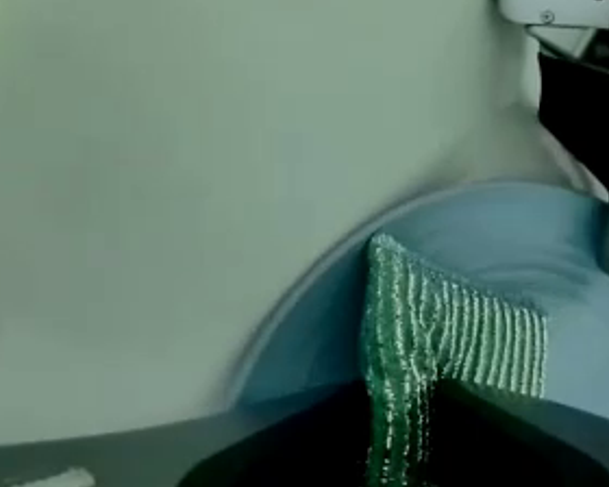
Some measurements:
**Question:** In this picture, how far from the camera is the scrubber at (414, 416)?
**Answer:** 3.7 inches.

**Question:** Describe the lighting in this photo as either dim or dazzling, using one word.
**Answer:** Dim

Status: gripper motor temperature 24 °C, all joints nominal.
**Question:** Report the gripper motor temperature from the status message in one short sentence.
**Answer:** The gripper motor temperature is 24 °C.

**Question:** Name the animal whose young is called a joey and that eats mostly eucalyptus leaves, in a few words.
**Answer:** The koala.

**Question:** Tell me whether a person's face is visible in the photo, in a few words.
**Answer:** No, no face visible.

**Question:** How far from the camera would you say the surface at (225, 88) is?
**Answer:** 2.9 inches.

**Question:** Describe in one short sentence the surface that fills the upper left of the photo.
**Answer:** It is a plain, smooth, pale surface with a greenish tint.

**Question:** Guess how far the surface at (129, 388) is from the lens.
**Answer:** 3.5 inches.

